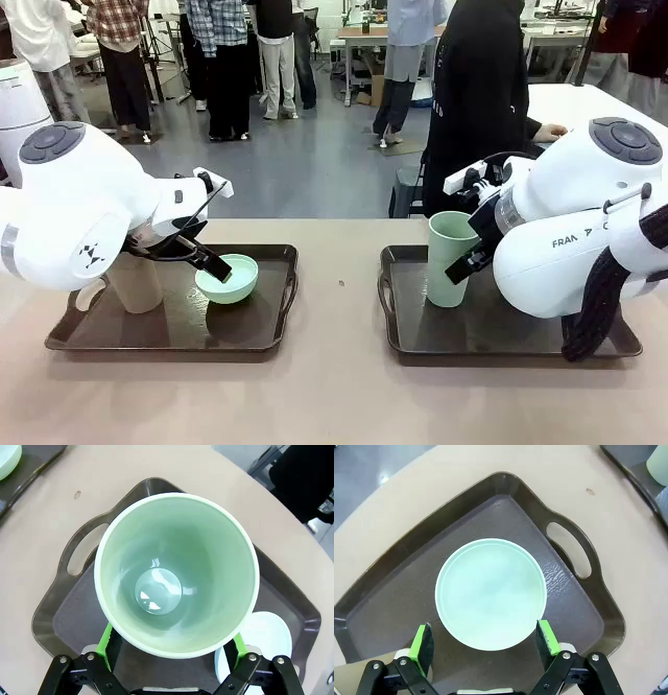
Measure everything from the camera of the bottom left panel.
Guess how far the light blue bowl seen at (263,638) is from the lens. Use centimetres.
22.1 cm
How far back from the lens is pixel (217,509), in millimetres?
93 mm
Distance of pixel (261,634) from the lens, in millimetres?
220 mm
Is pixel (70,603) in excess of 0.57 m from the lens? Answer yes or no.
no
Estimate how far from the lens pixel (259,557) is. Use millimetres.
260 mm
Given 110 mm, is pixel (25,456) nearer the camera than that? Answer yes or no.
no
